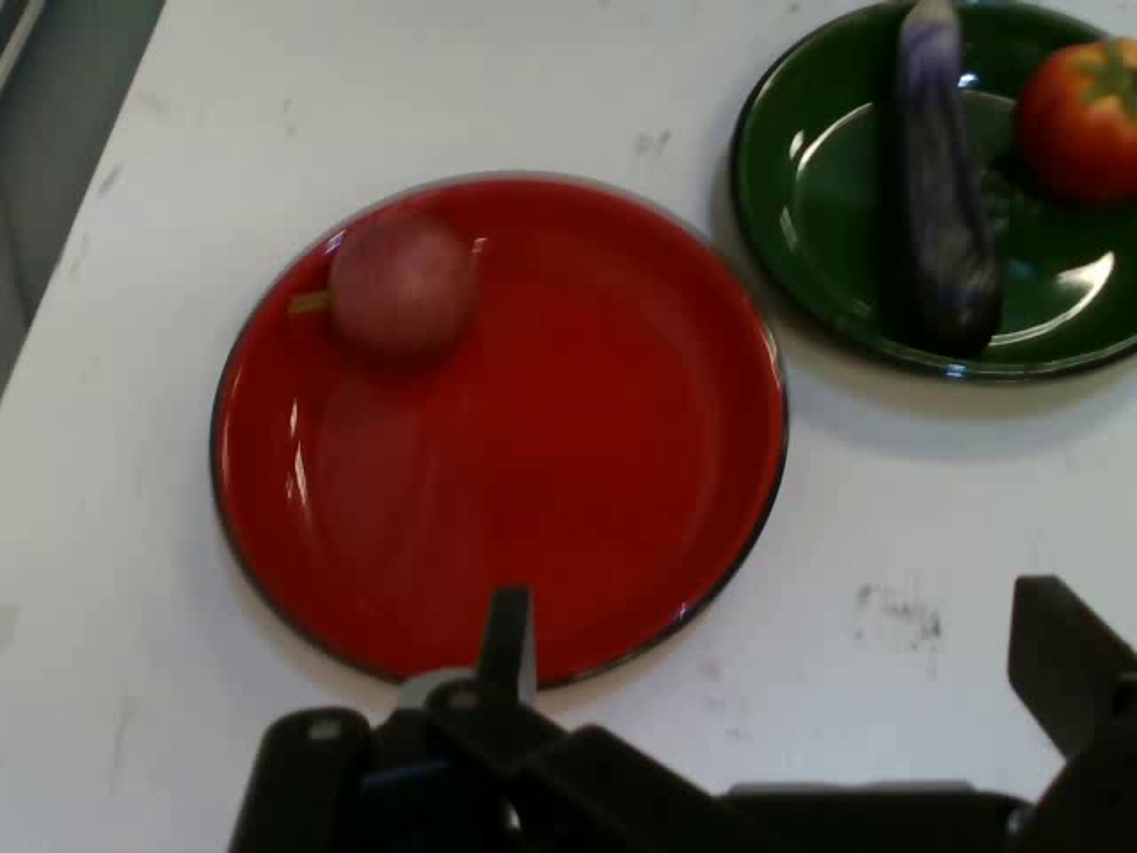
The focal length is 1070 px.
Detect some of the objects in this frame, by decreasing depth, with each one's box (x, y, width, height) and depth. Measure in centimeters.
1. green plate: [732, 2, 405, 378]; 53.9 cm
2. red plate: [211, 178, 576, 506]; 48.4 cm
3. red tomato: [1016, 39, 121, 164]; 48.4 cm
4. purple eggplant: [897, 0, 107, 357]; 47.1 cm
5. pink round fruit: [329, 217, 147, 140]; 47.0 cm

